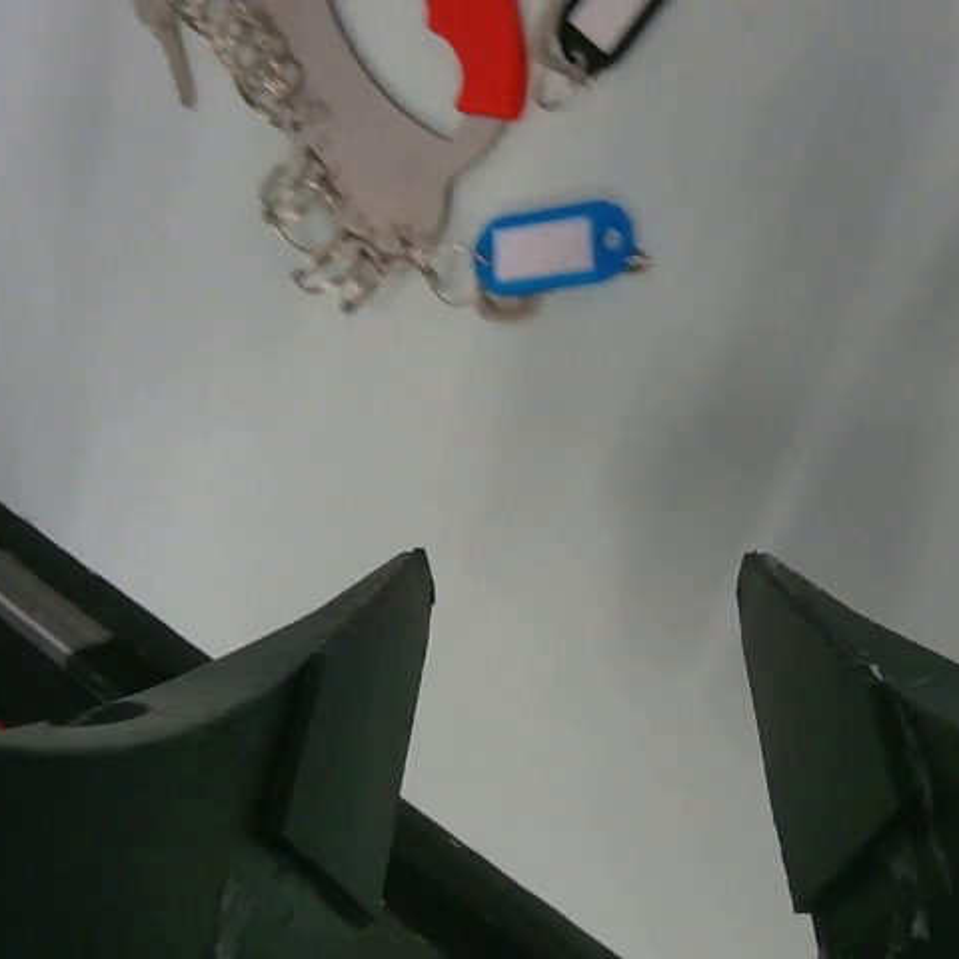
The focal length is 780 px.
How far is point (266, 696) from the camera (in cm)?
8.3
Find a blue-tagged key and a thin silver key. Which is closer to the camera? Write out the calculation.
Blue-tagged key: pixel (538, 250), depth ≈ 22.3 cm
Thin silver key: pixel (166, 34), depth ≈ 27.4 cm
Compare the depths: 22.3 < 27.4
Answer: blue-tagged key
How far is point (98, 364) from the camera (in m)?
0.309
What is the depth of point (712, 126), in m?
0.201
